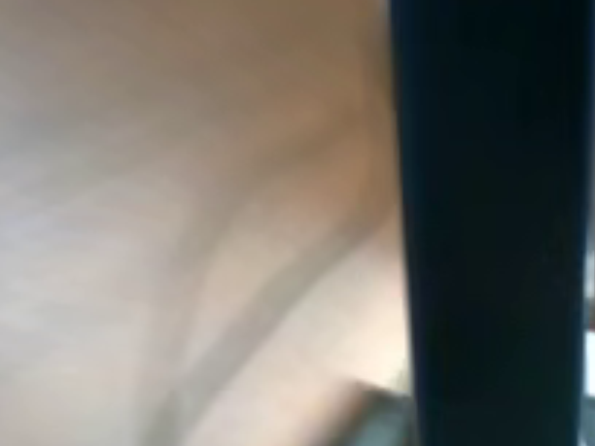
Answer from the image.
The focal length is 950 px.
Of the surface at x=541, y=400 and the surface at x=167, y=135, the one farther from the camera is the surface at x=167, y=135.
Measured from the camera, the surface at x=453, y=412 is 6.2 cm away.
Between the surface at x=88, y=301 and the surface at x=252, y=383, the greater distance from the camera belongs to the surface at x=252, y=383.
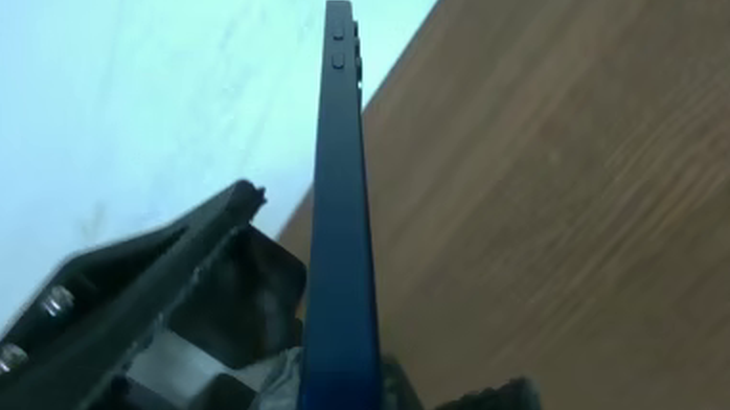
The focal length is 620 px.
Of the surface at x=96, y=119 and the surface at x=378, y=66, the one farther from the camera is the surface at x=378, y=66.
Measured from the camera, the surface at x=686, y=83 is 34.5 cm away.
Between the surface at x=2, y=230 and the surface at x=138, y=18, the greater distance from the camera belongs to the surface at x=2, y=230.
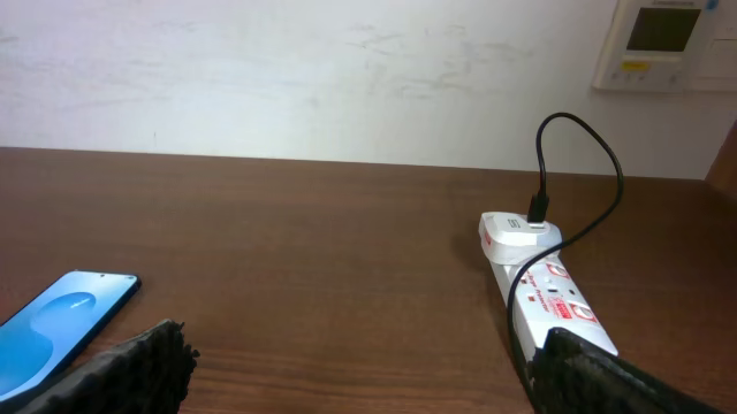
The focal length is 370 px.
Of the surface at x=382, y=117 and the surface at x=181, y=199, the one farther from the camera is the surface at x=382, y=117.
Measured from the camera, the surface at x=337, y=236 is 43.9 cm away.
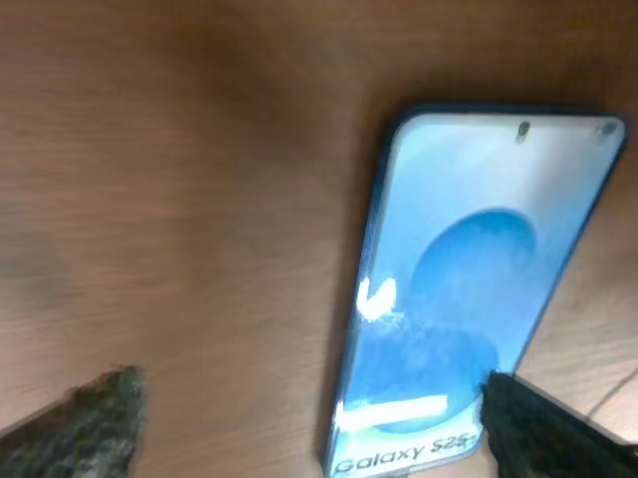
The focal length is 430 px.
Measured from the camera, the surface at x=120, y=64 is 8.4 cm away.
